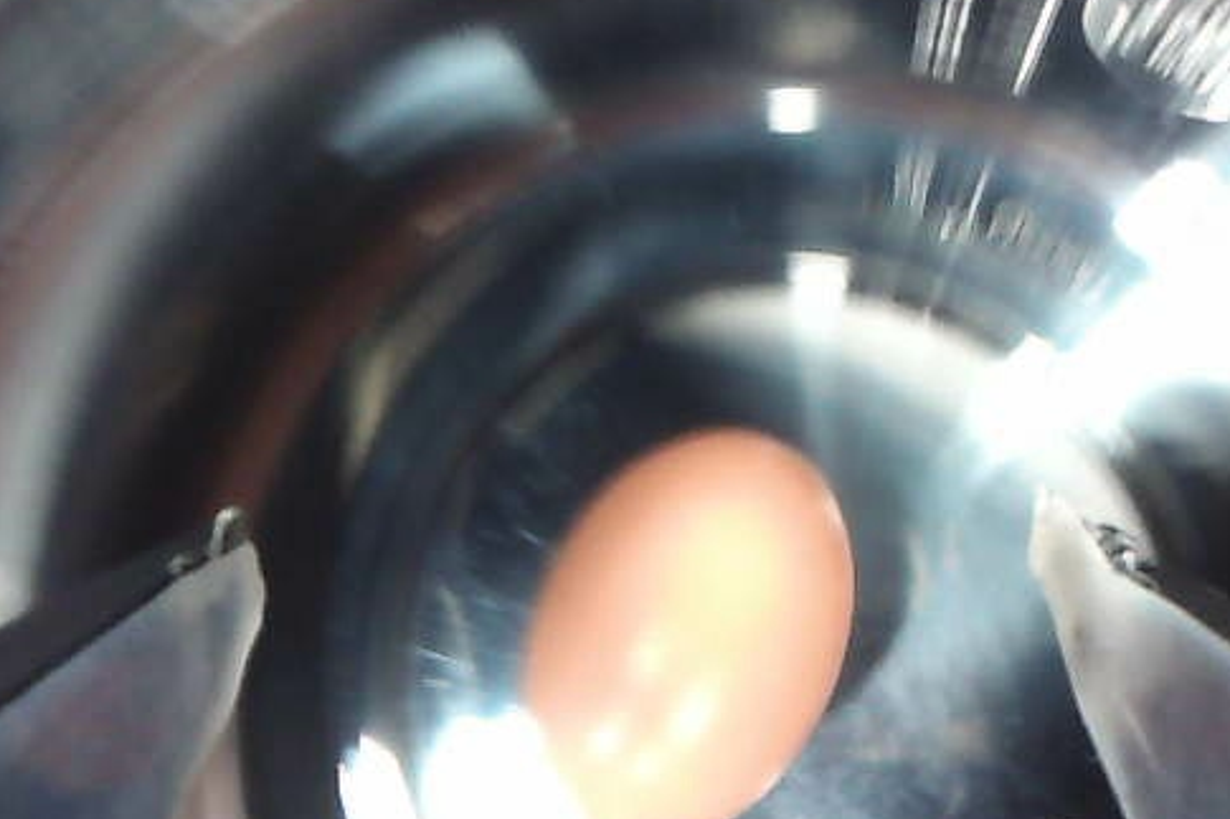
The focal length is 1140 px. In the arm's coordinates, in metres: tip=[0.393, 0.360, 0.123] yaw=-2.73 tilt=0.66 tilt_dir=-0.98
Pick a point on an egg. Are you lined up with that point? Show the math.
Egg: at (691, 632)
Where the gripper would land if it went straight down: (676, 556)
Offset right in the picture ≈ 0.002 m
Offset up in the picture ≈ -0.010 m
Picture right, in the arm's axes = (cos(yaw), sin(yaw)) = (cos(-2.73), sin(-2.73)) = (-0.916, -0.400)
Picture up, in the arm's axes = (-sin(yaw), cos(yaw)) = (0.400, -0.916)
Move = offset right × picture right + offset up × picture up = 0.002 × (-0.916, -0.400) + (-0.010) × (0.400, -0.916) = (-0.006, 0.008) m
New position = tip + move = (0.393, 0.360) + (-0.006, 0.008) = (0.387, 0.368) m
Distance to move = √((-0.006)² + 0.008²) = 0.010 m
Lined up (within 0.02 m)? 0.010 < 0.02, so yes
